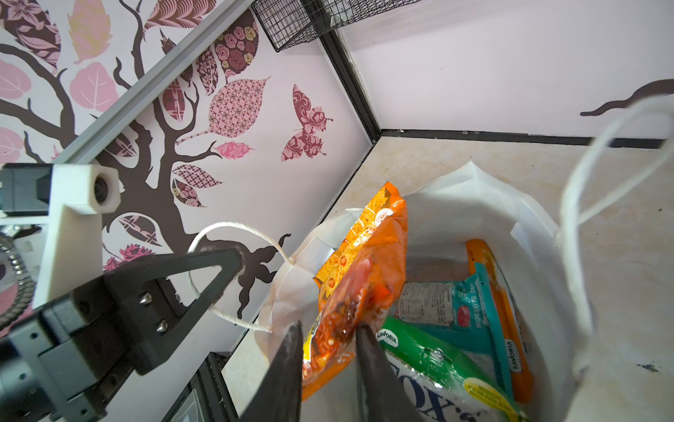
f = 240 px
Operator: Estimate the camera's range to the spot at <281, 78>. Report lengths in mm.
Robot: Looks like 552 mm.
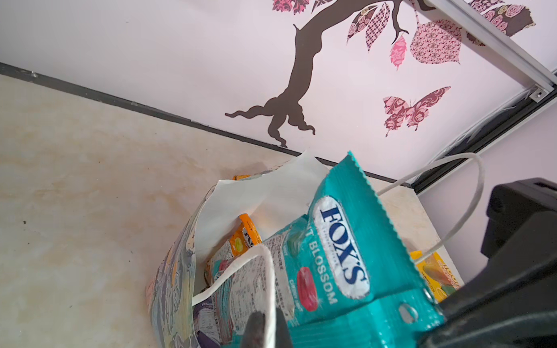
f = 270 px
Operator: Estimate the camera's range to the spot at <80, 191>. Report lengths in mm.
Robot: Looks like 389 mm.
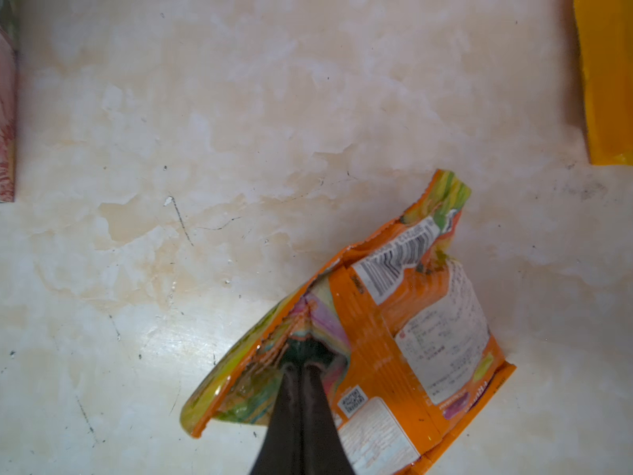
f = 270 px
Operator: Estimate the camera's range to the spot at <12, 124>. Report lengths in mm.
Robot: Looks like 166 mm.
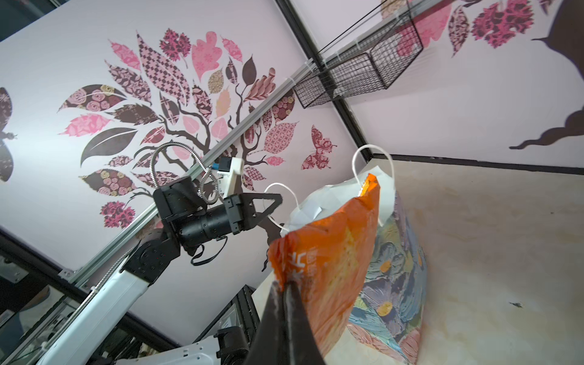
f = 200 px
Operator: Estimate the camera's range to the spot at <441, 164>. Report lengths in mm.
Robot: Looks like 631 mm.
